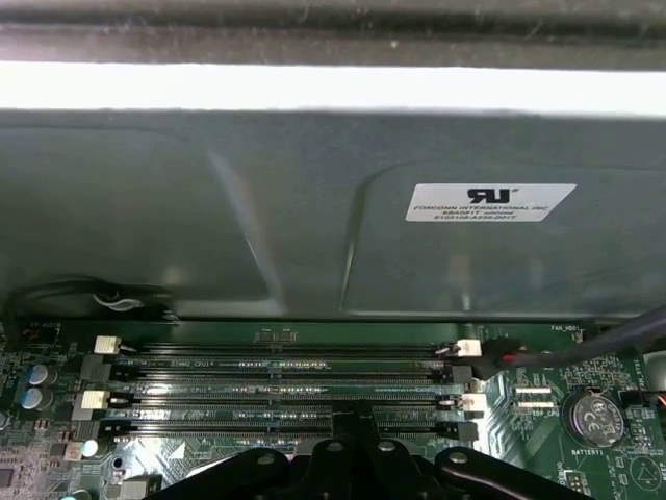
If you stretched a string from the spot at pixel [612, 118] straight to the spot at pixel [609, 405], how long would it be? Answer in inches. It comes to 7 in.
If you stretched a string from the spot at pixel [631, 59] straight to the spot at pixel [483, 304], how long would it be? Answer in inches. It comes to 5 in.
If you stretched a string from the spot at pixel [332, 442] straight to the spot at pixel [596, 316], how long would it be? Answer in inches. It comes to 5 in.
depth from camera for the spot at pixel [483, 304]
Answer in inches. It's about 6 in away.
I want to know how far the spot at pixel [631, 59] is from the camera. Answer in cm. About 4 cm.
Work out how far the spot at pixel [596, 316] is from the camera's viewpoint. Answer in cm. Depth: 18 cm.
